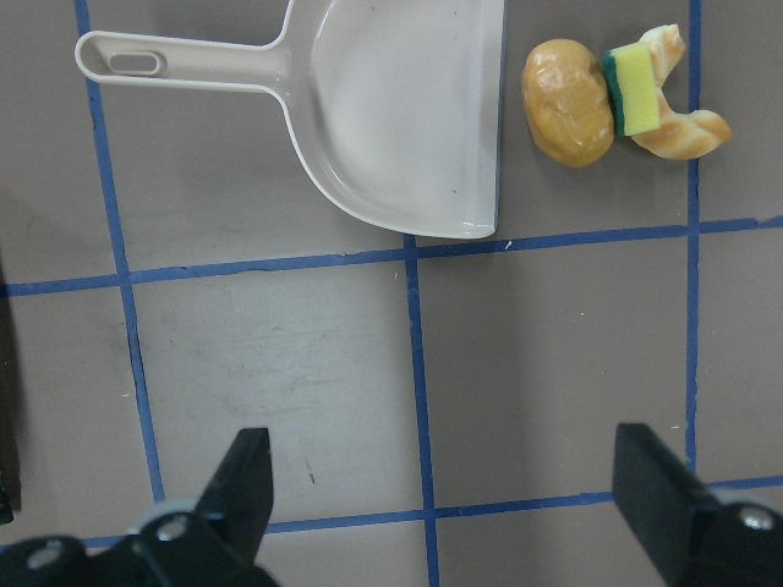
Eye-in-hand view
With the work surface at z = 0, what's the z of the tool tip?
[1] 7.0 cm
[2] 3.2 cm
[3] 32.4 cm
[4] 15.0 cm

[3] 32.4 cm

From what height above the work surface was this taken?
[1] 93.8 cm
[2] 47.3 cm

[2] 47.3 cm

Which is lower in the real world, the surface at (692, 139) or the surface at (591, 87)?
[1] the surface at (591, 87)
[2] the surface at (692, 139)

[2] the surface at (692, 139)

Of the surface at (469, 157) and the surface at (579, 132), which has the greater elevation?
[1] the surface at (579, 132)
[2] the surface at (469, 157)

[1] the surface at (579, 132)

